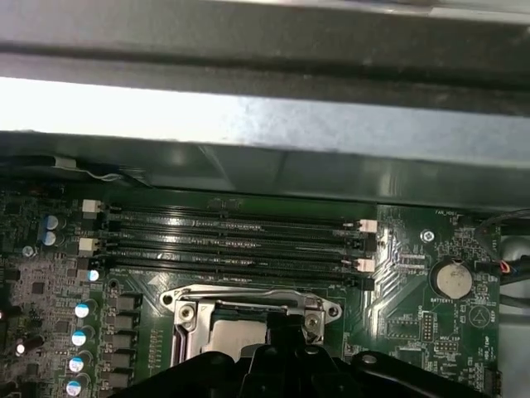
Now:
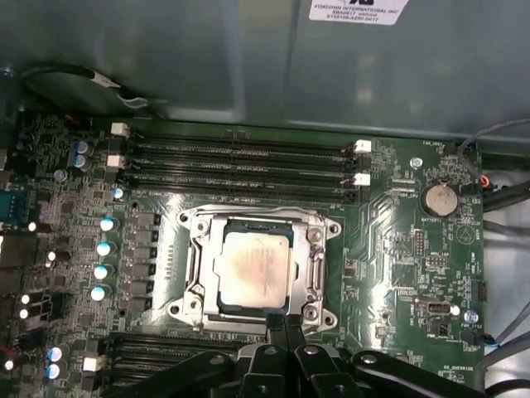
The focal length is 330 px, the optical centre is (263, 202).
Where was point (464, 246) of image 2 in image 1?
[478, 330]
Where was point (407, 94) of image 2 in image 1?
[422, 188]
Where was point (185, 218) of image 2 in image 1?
[169, 299]
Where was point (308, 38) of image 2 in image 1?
[303, 160]
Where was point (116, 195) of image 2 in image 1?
[91, 277]
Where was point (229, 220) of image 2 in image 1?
[217, 305]
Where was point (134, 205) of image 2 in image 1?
[113, 284]
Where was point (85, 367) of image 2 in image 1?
out of view
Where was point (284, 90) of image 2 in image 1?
[277, 180]
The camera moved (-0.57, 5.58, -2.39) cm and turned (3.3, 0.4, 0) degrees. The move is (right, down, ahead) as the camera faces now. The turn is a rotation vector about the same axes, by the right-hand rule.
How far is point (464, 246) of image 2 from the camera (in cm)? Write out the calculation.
In image 1: (478, 330)
Lens distortion: small
With the camera's turn undone = (478, 330) rotated by (-3.3, -0.4, 0) degrees = (480, 352)
Shift in y = 352 - 246 = 106 px
Pixels from centre = 352 - 202 = 150 px
Depth = (focal length × move down - pixels from centre × move ahead) / shift = (330 × 5.58 - 150 × (-2.39)) / 106 = (1841.4 - (-358.5)) / 106 = 2199.9 / 106 = 20.8 cm
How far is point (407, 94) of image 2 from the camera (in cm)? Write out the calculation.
In image 1: (422, 188)
Lens distortion: small
With the camera's turn undone = (422, 188) rotated by (-3.3, -0.4, 0) degrees = (419, 207)
Shift in y = 207 - 94 = 113 px
Pixels from centre = 207 - 202 = 5 px
Depth = (focal length × move down - pixels from centre × move ahead) / shift = (330 × 5.58 - 5 × (-2.39)) / 113 = (1841.4 - (-11.95)) / 113 = 1853.35 / 113 = 16.4 cm
